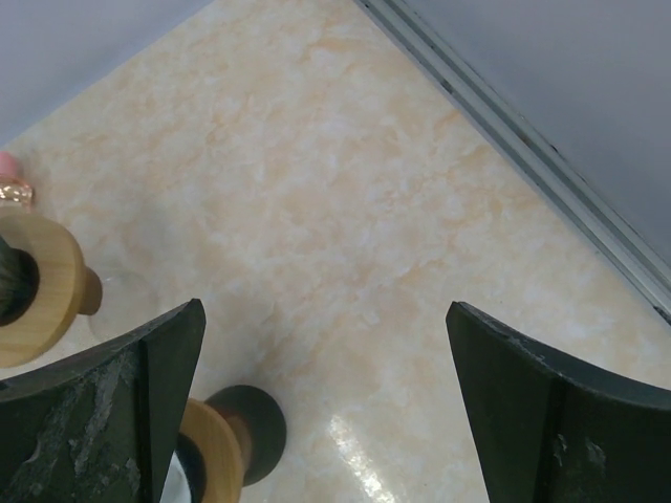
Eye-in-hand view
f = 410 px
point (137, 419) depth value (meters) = 0.098
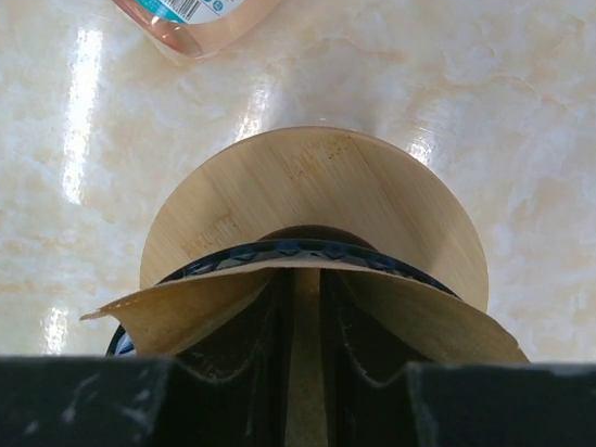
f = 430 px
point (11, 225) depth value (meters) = 0.309
